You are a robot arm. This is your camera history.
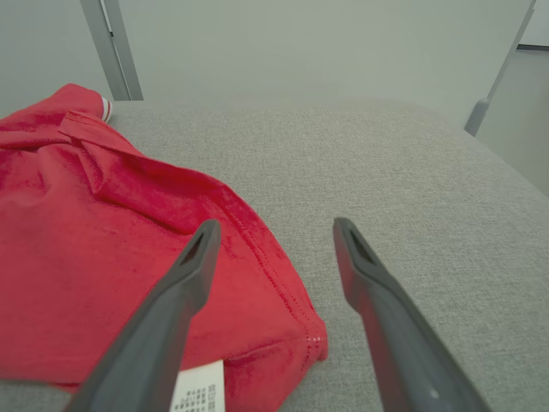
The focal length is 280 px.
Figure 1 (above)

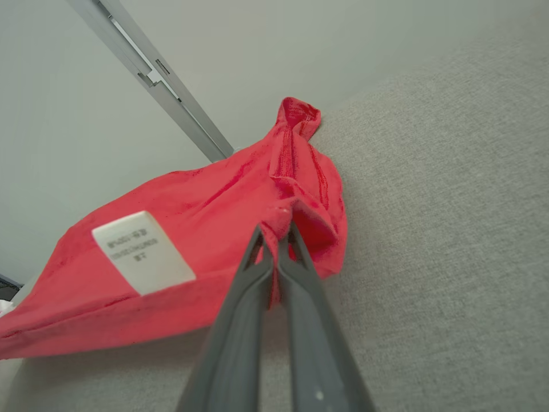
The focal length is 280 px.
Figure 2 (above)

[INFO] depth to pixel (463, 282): 14.1 cm.
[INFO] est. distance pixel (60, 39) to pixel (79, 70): 6.4 cm.
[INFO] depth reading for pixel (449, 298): 13.9 cm.
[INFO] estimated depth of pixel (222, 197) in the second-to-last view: 19.0 cm.
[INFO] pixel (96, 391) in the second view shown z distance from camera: 21.7 cm.
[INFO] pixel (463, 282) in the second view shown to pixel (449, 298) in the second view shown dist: 1.1 cm.
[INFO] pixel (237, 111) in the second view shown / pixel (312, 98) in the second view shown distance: 17.4 cm.
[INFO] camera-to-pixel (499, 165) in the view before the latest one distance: 29.5 cm.
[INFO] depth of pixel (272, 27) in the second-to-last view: 62.7 cm.
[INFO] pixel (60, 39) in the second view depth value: 53.7 cm.
